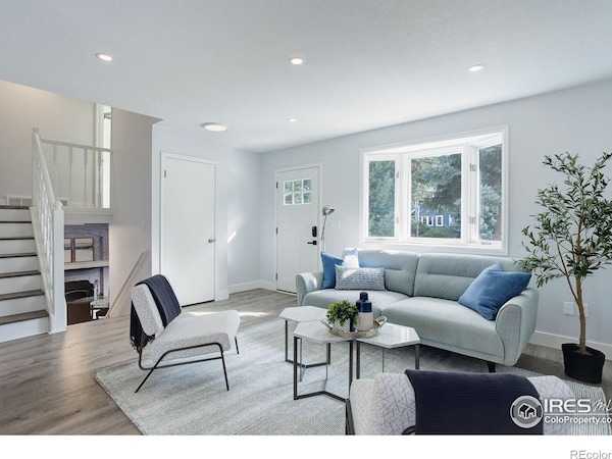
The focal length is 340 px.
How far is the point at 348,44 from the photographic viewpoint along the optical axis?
2.31m

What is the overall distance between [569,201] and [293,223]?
12.0 ft

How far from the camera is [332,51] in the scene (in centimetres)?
240

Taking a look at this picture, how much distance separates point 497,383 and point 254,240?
525 cm

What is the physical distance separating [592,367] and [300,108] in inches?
133

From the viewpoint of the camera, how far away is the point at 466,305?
9.76 ft

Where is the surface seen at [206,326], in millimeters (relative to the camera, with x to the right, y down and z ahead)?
(-760, 745, 2576)

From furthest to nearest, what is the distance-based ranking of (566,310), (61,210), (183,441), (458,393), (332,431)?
(61,210), (566,310), (332,431), (183,441), (458,393)

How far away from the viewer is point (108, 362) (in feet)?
9.27

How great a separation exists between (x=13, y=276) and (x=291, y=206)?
3.57 metres

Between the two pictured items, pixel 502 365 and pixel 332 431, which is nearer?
pixel 332 431

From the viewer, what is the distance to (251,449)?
3.52 feet

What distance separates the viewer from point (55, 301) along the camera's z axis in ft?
11.6

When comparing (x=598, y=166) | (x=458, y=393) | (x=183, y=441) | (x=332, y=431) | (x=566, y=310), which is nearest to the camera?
(x=458, y=393)

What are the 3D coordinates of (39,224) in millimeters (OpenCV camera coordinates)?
(-3266, -56, 4144)

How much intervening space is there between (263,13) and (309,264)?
149 inches

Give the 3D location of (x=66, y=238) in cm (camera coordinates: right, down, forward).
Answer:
(-473, 17, 668)

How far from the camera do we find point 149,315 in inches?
93.8

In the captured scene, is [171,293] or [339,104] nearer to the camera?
[171,293]

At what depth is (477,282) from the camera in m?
2.97

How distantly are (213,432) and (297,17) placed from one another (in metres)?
2.46

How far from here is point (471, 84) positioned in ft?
9.69

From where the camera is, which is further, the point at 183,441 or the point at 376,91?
the point at 376,91
